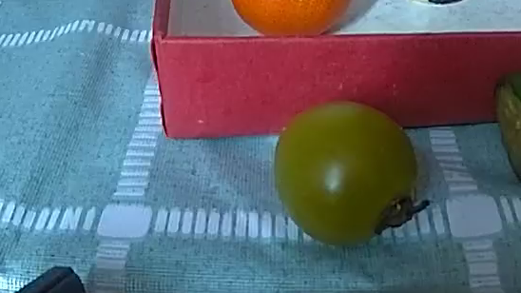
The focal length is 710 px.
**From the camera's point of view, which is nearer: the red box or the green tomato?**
The green tomato.

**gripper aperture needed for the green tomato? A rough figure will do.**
33 millimetres.

